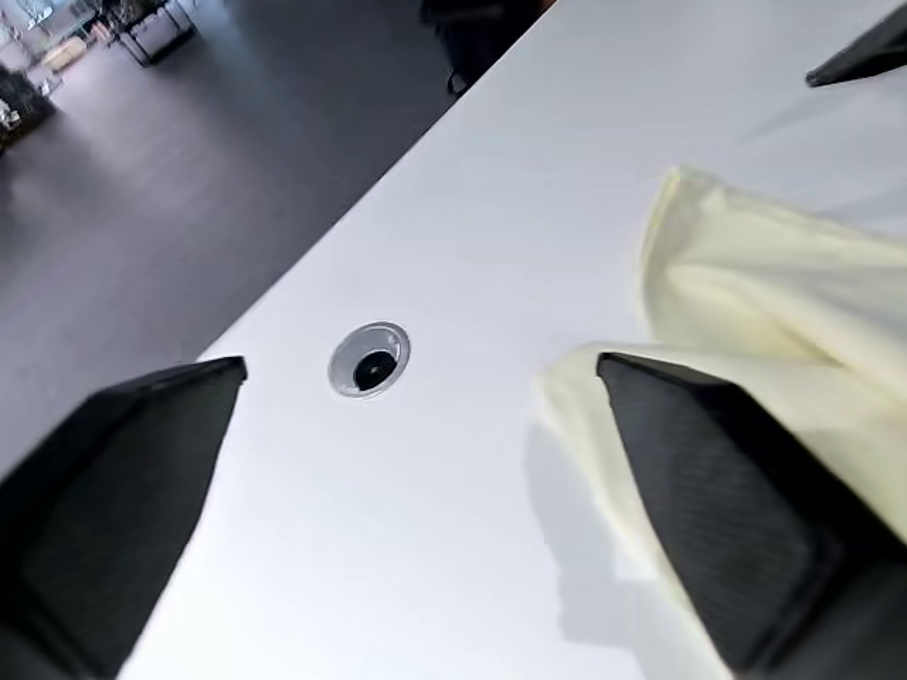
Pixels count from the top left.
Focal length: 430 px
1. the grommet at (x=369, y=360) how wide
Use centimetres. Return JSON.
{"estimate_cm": 6.1}
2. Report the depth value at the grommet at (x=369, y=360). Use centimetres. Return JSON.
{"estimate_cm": 29.4}
